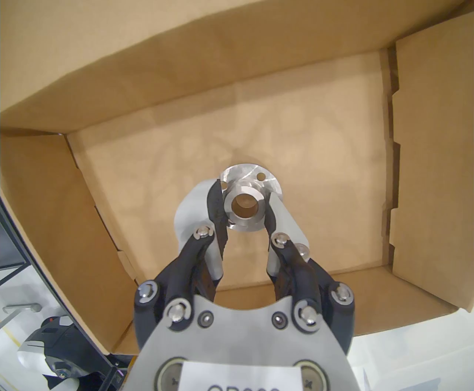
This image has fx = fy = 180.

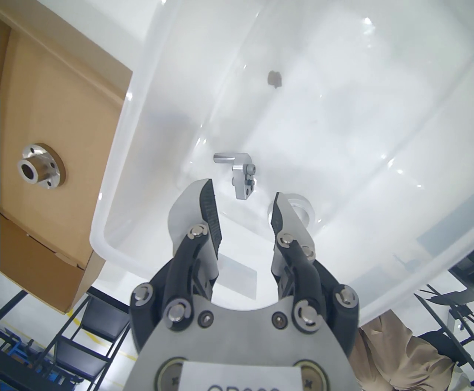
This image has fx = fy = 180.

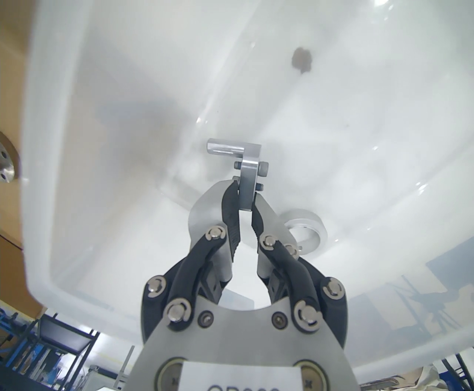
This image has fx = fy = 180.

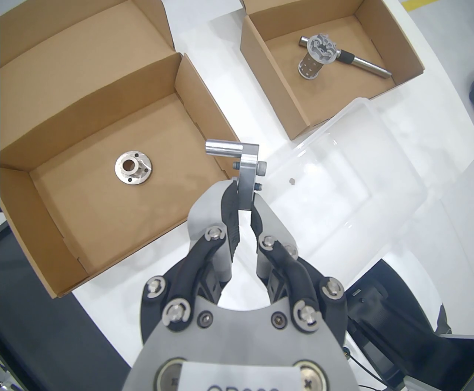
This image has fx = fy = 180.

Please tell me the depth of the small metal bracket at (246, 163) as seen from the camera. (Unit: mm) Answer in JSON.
{"answer_mm": 127}
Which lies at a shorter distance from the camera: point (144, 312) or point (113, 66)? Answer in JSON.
{"answer": "point (144, 312)"}
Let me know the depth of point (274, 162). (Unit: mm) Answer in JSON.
{"answer_mm": 335}
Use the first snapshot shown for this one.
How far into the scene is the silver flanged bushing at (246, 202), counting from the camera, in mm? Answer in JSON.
{"answer_mm": 146}
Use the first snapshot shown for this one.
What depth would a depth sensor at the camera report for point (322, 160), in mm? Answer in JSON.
{"answer_mm": 153}
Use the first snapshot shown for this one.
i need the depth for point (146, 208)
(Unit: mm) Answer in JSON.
{"answer_mm": 181}
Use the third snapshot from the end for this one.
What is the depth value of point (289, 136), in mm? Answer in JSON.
{"answer_mm": 166}
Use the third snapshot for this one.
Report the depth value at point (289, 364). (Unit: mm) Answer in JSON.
{"answer_mm": 47}
